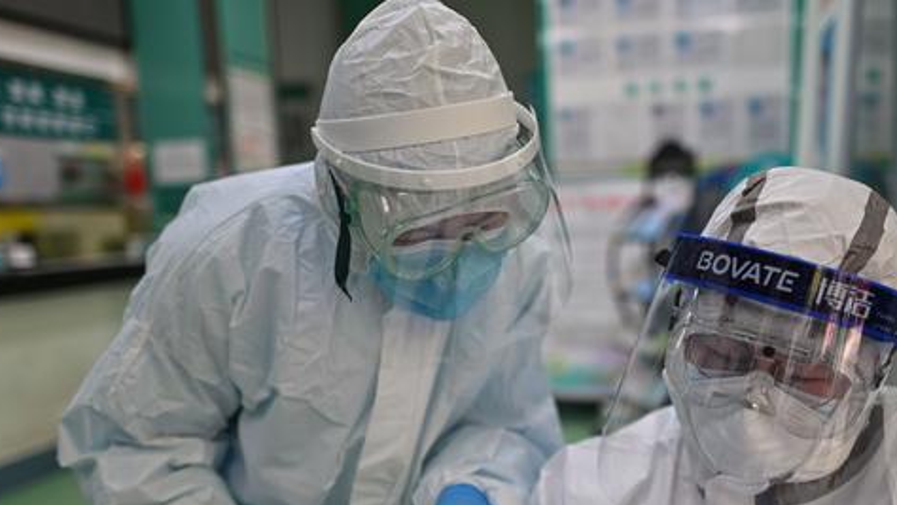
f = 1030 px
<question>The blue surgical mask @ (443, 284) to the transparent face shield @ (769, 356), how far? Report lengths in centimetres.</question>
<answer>Somewhere around 33 centimetres.</answer>
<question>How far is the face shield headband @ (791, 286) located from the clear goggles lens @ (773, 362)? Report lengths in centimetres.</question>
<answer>Roughly 7 centimetres in a straight line.</answer>
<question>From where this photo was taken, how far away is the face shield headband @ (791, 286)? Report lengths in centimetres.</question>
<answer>That's 84 centimetres.</answer>
